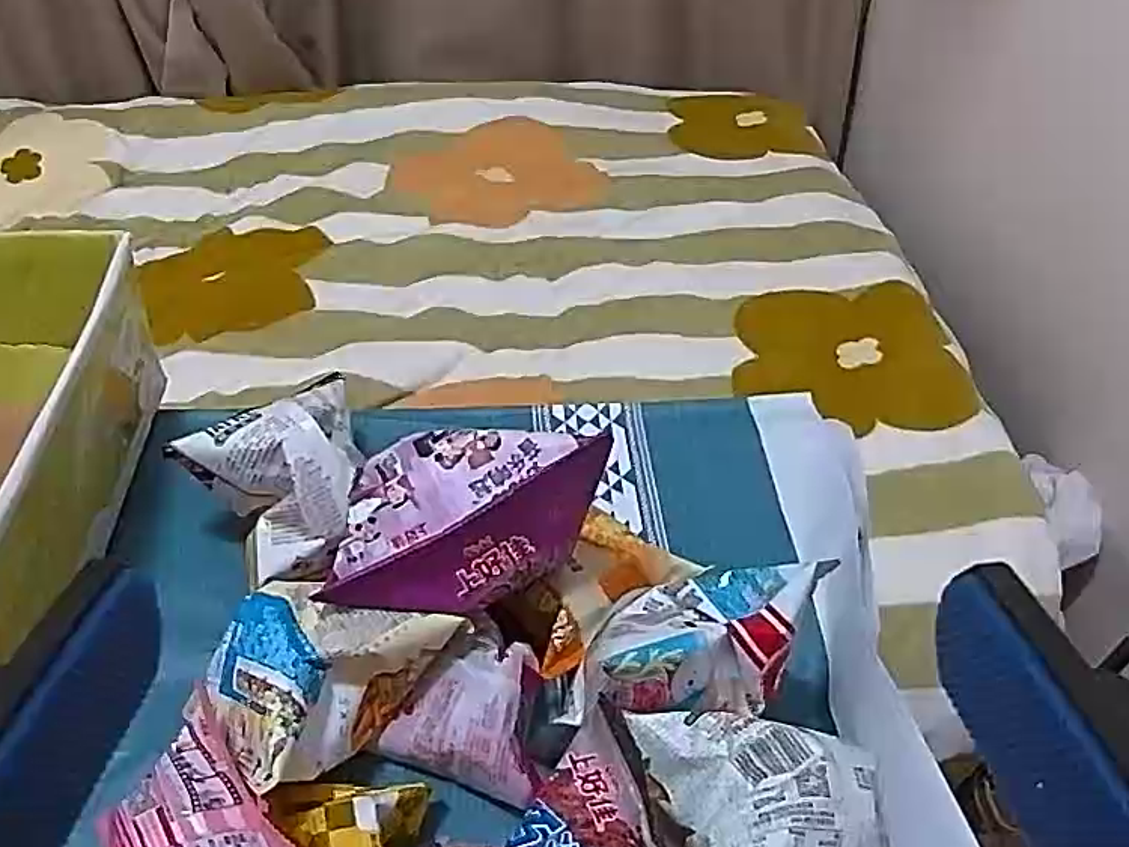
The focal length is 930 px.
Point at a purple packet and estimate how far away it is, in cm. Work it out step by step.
Position in the image: (450, 516)
Opposite edges: (349, 515), (582, 526)
Apparent size = sqrt((582 - 349)^2 + (526 - 515)^2) = 233 px
Physical size: about 10.3 cm
Depth = focal length * physical size / apparent size = 930 * 10.3 / 233 = 41.1 cm
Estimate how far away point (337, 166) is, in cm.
123.3
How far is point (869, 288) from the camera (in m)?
1.014
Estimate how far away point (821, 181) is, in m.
1.222
